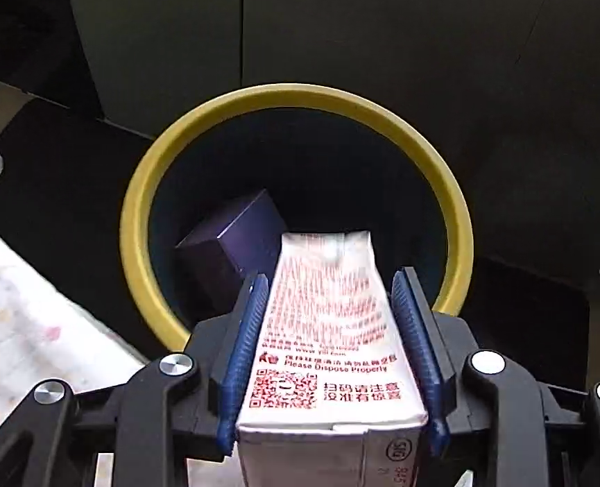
> For this image, is the camera closer to the waste bin at <287, 98> or not, when compared with the surface at <82, 89>?
yes
> For this image, is the camera closer to the surface at <343, 309> or not, when compared with the surface at <324, 91>?
yes
> For this image, is the camera closer to the surface at <30, 197> or not, when compared with the surface at <379, 207>?
no
> For this image, is the camera closer to the surface at <53, 325> or not, when compared with the surface at <180, 280>?
yes
> How far do you reckon the waste bin at <287, 98> is from the surface at <379, 207>?
about 12.2 centimeters
> How far is it from the surface at <30, 197> over to the surface at <180, 280>?
about 86.8 centimeters
> How far does the surface at <324, 91> sit from the surface at <343, 309>?
about 24.4 centimeters
